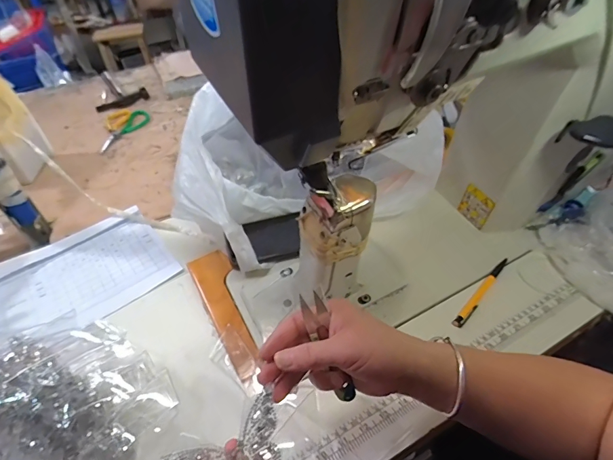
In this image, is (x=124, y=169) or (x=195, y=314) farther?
(x=124, y=169)

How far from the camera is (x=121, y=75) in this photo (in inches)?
45.71

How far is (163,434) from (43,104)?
1.05m

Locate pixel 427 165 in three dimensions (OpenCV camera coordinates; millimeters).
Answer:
(182, -98, 577)

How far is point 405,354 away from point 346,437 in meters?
0.15

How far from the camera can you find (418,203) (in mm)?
599

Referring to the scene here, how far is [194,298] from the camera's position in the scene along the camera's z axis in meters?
0.53

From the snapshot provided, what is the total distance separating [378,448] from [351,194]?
254 millimetres

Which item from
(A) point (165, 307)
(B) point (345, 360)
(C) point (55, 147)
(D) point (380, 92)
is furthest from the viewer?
(C) point (55, 147)

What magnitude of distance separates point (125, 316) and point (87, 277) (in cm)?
10.8

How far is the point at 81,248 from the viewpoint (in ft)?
2.00

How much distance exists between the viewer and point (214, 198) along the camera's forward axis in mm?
502

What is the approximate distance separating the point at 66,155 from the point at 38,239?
0.27 m

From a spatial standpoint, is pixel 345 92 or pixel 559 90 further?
pixel 559 90

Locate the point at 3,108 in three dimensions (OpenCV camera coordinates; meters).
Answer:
(-0.580, -0.231, 0.732)

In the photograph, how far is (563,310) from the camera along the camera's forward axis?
0.48m

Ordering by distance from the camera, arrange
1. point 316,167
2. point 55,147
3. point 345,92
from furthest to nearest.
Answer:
point 55,147 > point 316,167 > point 345,92

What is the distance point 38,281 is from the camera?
0.57m

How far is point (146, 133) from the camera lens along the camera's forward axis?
2.941 feet

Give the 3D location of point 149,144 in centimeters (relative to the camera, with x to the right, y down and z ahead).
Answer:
(-35.3, -19.1, 86.1)

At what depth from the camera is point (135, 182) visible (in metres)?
0.75

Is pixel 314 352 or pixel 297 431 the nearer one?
pixel 314 352

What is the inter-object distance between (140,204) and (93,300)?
0.708 ft
